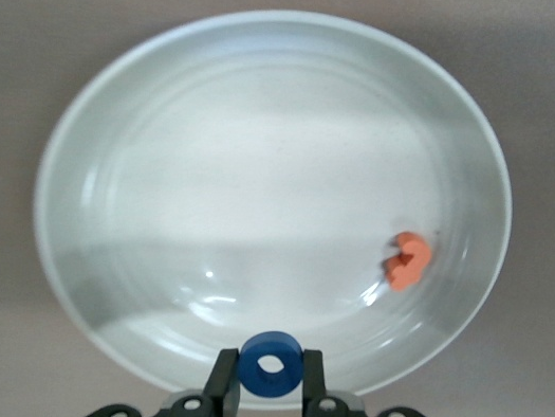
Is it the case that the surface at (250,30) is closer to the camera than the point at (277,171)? yes
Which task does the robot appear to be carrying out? Moving a small item into or out of a bowl
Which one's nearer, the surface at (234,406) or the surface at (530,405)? the surface at (234,406)
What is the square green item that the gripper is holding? The gripper is holding a blue ring, not a square green item.
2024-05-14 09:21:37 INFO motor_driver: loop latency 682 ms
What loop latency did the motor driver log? 682 ms
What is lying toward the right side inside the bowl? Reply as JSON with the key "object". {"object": "small orange piece shaped like a number 3"}
